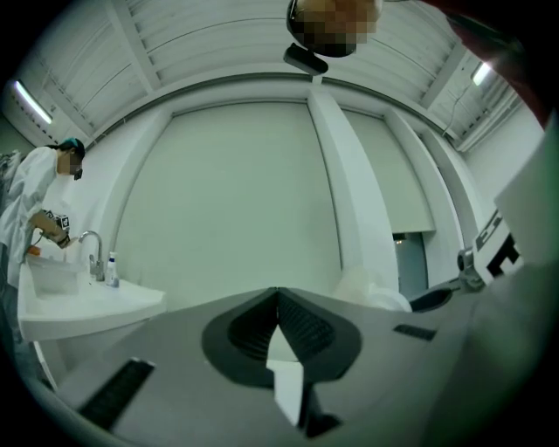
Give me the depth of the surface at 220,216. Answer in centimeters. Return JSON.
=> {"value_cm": 73.3}
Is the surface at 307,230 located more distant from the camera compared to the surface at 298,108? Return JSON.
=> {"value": false}
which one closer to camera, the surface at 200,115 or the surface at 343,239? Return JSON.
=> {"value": "surface at 343,239"}
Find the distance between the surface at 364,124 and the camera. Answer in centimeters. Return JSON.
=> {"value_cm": 122.9}
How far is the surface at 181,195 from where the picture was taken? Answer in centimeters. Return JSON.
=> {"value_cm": 77.0}
